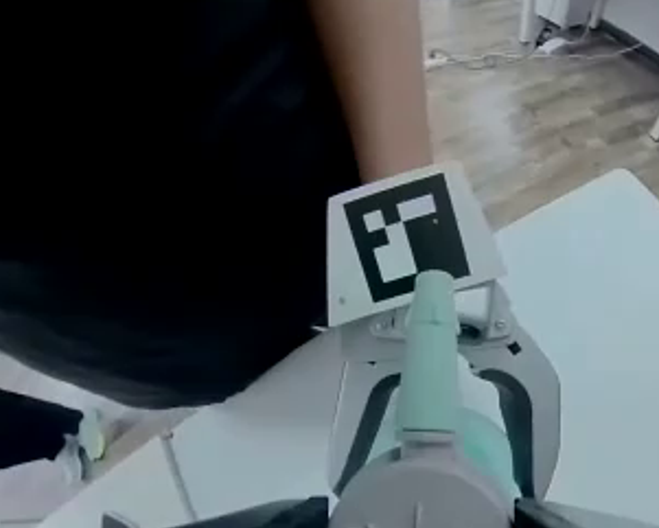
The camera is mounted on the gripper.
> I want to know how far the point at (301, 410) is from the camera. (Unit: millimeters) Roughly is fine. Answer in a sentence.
The camera's distance to the point at (301, 410) comes out to 373 millimetres.
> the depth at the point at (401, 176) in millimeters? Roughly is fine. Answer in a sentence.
The point at (401, 176) is at a depth of 154 millimetres.
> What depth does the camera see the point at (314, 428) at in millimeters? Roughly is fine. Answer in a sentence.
The camera sees the point at (314, 428) at a depth of 358 millimetres.
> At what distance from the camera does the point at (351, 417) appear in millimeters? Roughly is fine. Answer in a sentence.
From the lens, the point at (351, 417) is about 179 millimetres away.
